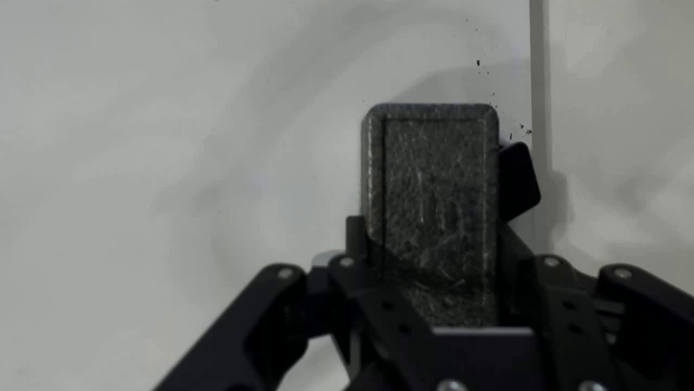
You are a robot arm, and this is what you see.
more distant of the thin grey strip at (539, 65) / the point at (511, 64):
the thin grey strip at (539, 65)
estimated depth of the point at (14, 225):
124 mm
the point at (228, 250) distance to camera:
152 mm
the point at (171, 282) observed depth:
143 mm
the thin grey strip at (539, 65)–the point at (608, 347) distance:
234 mm
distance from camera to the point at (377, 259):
150 mm
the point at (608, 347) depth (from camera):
82 mm
